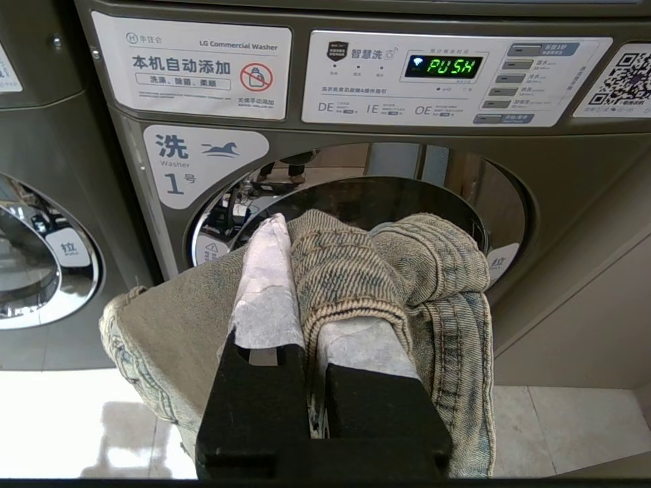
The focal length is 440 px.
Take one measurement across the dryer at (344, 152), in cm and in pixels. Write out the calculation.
Physical span ≈ 63.3 cm
Edges: (126, 152), (643, 152)
Span in pixels = 643 − 126 = 517 px
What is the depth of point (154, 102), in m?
0.48
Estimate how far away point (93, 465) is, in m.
1.06
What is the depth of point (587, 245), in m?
0.72
